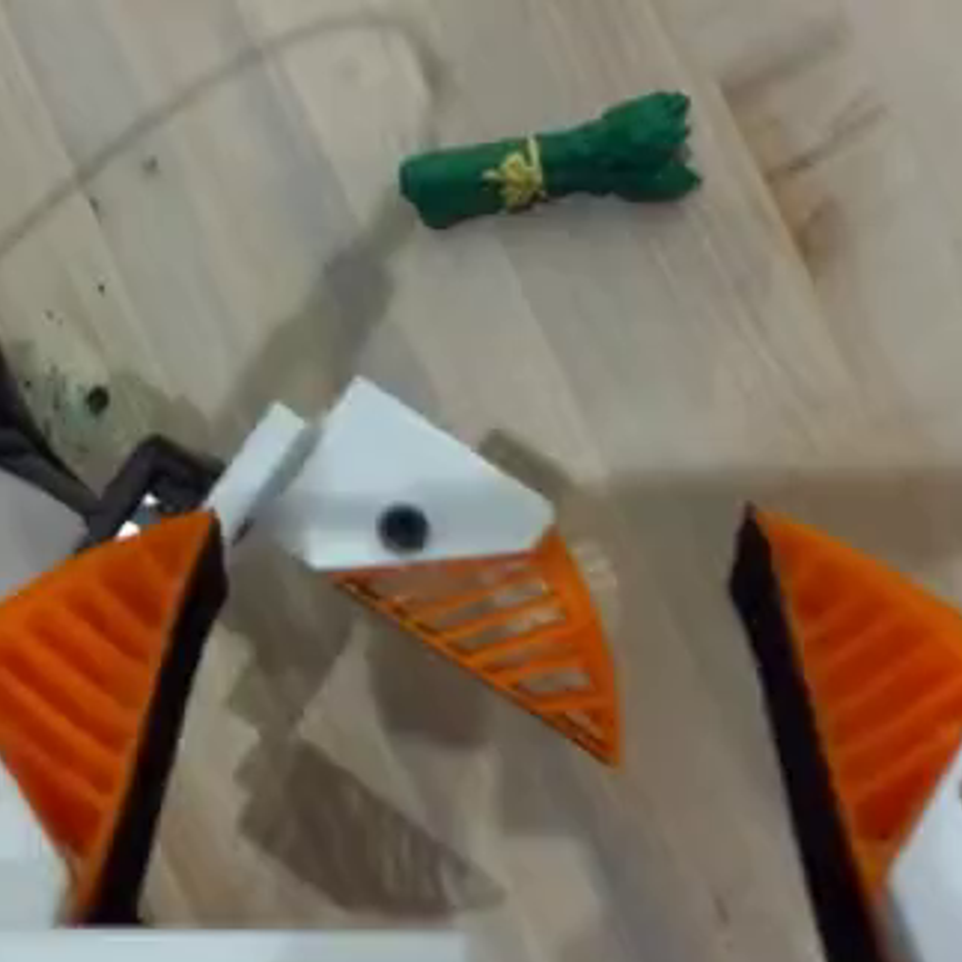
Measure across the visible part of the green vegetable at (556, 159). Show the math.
Physical size ≈ 9.9 cm
Endpoints: (401, 178), (688, 143)
Apparent size = √((688 − 401)² + (178 − 143)²) = 289 px
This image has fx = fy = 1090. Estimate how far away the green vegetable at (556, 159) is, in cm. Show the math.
Depth = focal length × physical size ÷ apparent size = 1090 × 9.9 ÷ 289 = 37.3 cm
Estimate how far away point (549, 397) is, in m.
0.400
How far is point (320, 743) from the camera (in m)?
0.421
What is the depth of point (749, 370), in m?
0.387
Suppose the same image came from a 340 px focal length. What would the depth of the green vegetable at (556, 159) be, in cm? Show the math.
Depth = focal length × physical size ÷ apparent size = 340 × 9.9 ÷ 289 = 11.6 cm
